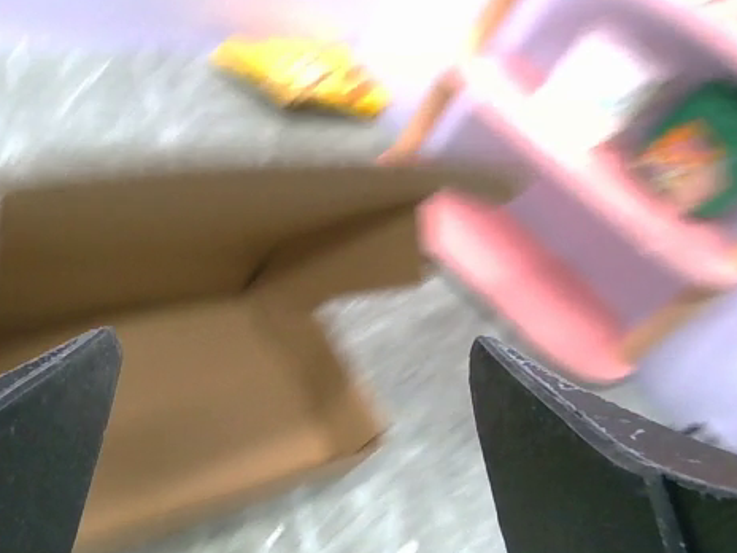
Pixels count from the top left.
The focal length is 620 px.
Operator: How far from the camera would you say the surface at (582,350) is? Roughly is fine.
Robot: 0.72 meters
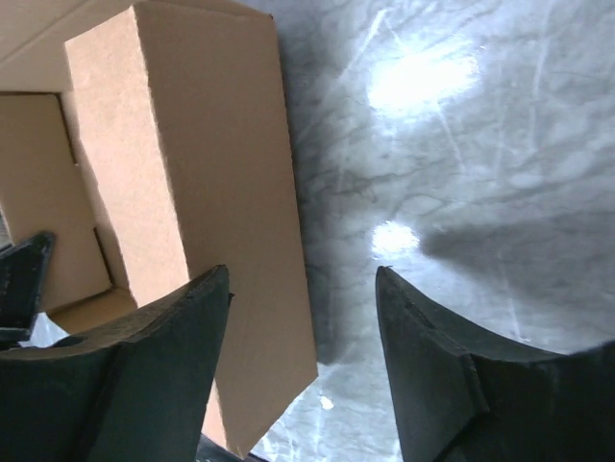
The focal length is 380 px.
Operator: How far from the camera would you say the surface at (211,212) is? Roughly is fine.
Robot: 0.15 meters
